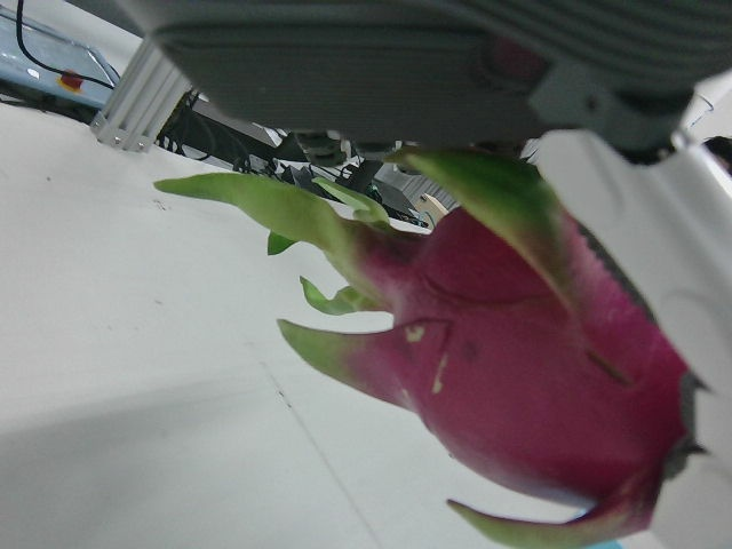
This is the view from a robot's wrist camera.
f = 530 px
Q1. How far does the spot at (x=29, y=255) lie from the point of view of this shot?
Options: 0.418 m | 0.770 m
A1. 0.418 m

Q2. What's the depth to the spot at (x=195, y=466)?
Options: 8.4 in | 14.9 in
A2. 14.9 in

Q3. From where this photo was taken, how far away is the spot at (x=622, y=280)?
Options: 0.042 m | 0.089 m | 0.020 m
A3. 0.089 m

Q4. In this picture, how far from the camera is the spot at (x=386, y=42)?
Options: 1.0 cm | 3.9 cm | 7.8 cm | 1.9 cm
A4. 7.8 cm

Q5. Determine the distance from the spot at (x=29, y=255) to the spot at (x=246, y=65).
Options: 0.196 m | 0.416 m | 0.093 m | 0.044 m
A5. 0.416 m

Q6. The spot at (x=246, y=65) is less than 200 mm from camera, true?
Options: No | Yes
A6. Yes

